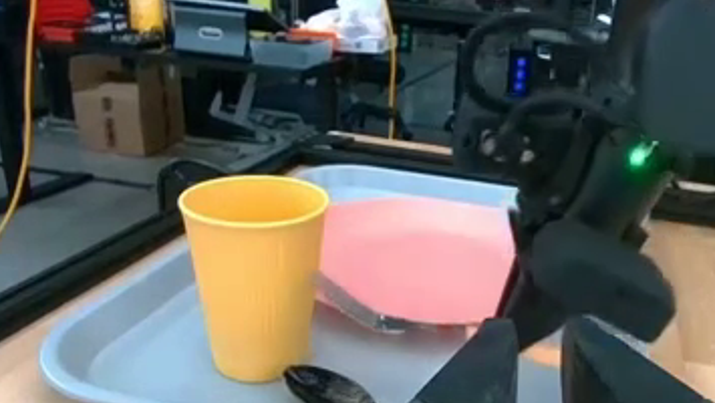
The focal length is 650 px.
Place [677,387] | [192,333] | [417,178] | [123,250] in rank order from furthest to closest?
[417,178] → [123,250] → [192,333] → [677,387]

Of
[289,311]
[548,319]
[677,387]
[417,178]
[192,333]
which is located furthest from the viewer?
[417,178]

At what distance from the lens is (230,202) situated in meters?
0.41

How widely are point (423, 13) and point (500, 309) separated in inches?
125.08

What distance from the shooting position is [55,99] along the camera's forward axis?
3.71 metres

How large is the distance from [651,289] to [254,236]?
0.20m

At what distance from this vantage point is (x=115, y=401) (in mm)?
353

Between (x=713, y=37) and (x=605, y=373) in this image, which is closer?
(x=605, y=373)

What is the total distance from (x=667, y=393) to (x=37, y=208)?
303.7 centimetres

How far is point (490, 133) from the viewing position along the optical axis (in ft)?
1.03

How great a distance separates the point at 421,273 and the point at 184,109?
120.22 inches

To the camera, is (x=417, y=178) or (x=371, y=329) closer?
(x=371, y=329)

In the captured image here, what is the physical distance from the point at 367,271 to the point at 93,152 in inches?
124.68

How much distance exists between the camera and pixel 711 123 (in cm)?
22.2

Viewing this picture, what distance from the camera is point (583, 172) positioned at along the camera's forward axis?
31.0cm

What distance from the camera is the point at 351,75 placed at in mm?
2522

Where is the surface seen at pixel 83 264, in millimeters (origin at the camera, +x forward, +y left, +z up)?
(516, 196, -47)

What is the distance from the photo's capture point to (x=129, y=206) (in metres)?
2.87

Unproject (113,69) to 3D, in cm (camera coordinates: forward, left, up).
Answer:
(344.9, 115.3, 63.4)

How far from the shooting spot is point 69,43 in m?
2.37

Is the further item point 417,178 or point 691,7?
point 417,178

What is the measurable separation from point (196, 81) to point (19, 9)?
3.417 ft

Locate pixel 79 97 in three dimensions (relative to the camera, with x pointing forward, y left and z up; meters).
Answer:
(3.396, 1.290, 0.486)
